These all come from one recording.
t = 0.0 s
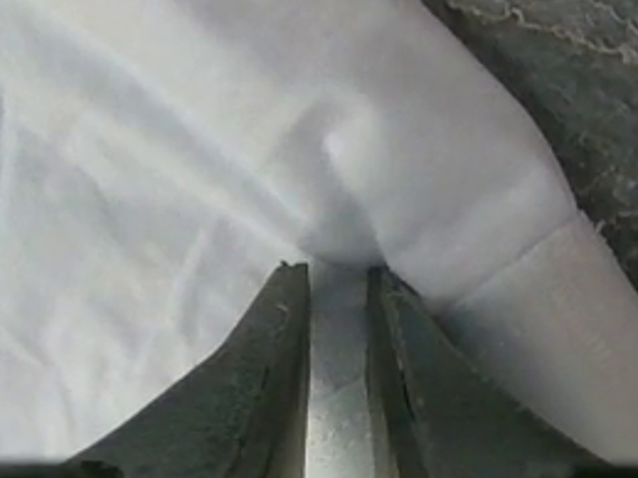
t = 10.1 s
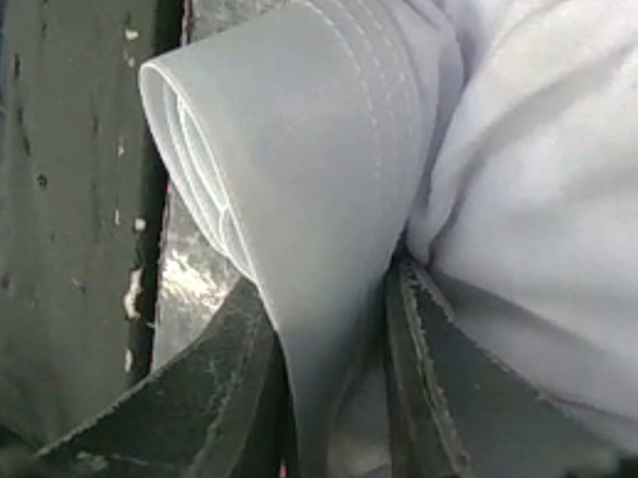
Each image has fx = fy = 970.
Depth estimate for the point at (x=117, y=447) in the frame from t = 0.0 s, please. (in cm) 8.4 centimetres
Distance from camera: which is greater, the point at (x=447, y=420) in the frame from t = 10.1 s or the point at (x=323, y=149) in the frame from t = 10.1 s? The point at (x=323, y=149) in the frame from t = 10.1 s
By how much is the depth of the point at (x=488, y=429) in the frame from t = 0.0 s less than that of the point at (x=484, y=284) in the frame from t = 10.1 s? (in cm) 4.7 centimetres
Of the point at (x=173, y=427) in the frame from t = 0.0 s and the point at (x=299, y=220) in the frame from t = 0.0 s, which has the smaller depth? The point at (x=173, y=427) in the frame from t = 0.0 s
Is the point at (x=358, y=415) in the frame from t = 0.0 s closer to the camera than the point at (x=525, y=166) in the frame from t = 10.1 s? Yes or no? No
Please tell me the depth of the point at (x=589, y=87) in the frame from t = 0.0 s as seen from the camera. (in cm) 12.9 centimetres
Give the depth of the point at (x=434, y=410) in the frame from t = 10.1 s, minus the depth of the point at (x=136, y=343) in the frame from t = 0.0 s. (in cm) -7.7 centimetres
